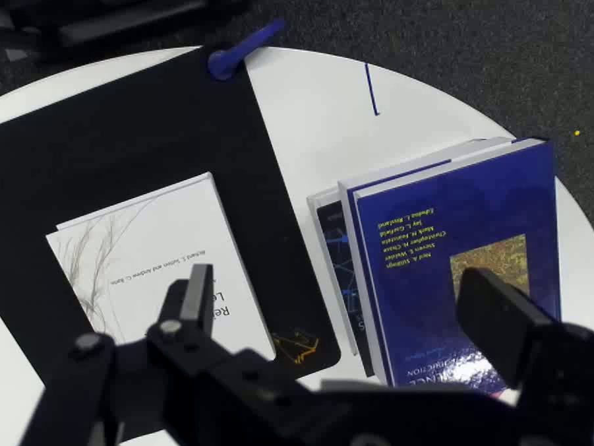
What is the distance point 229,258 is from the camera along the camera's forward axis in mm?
499

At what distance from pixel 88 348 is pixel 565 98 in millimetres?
1557

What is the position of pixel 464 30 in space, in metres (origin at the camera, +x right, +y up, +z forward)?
(0.436, 0.509, 1.252)

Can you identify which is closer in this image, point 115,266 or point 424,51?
point 115,266

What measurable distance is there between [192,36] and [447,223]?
36.35 inches

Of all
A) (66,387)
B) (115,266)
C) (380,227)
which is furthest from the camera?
(115,266)

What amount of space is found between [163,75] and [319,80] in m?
0.167

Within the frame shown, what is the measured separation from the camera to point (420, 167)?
0.464 m

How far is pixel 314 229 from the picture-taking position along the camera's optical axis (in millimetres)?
555

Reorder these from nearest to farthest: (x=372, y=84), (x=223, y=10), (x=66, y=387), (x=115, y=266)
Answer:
(x=66, y=387), (x=115, y=266), (x=372, y=84), (x=223, y=10)

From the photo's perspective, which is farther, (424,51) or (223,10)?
(424,51)

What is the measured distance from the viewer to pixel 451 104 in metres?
0.536

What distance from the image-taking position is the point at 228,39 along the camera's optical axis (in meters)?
1.143

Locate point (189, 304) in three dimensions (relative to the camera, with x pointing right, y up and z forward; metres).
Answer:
(-0.030, -0.023, 0.124)

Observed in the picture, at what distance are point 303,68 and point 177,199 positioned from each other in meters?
0.194

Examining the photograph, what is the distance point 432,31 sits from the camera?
1237 millimetres

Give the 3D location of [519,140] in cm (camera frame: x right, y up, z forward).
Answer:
(21.1, 7.9, 46.0)

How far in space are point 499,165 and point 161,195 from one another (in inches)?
12.74

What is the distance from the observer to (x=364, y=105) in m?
0.517

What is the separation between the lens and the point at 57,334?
527 millimetres

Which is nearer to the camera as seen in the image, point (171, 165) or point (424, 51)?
point (171, 165)

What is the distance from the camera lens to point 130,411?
0.349 feet

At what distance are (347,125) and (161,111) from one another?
8.18 inches
